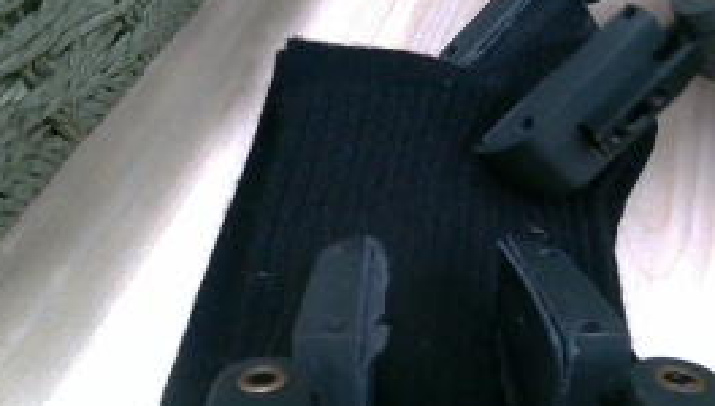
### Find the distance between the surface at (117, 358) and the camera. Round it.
~0.11 m

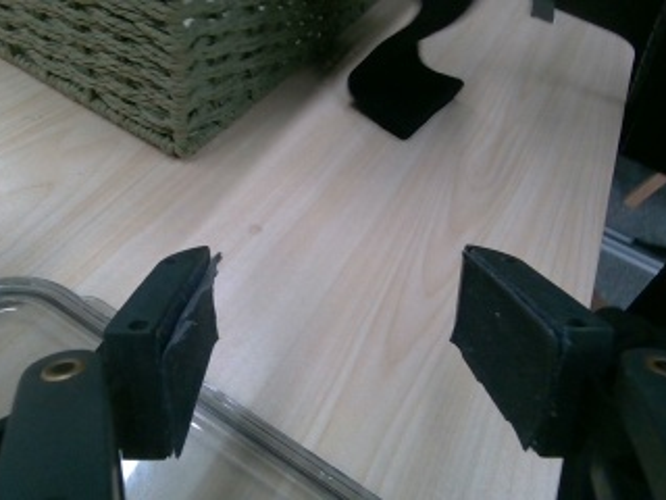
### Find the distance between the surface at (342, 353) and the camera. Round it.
~0.18 m

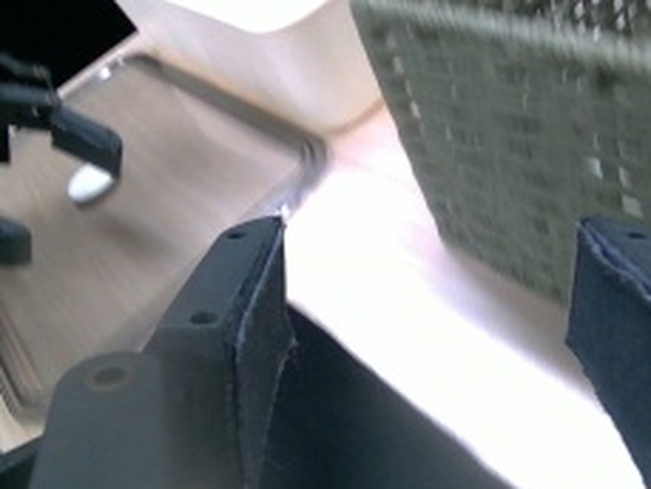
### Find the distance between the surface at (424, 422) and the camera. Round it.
~0.22 m

